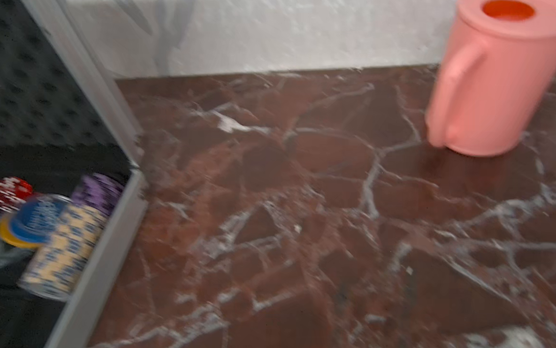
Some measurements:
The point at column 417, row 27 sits 43 cm from the camera.
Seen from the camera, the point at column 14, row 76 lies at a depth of 29 cm.
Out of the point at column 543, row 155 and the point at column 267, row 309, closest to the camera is the point at column 267, row 309.
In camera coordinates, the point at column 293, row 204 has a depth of 31 cm.
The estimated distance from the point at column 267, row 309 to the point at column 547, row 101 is 38 cm.
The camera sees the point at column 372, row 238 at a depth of 28 cm.
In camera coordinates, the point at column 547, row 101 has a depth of 35 cm.
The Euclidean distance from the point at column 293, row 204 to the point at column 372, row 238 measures 8 cm.
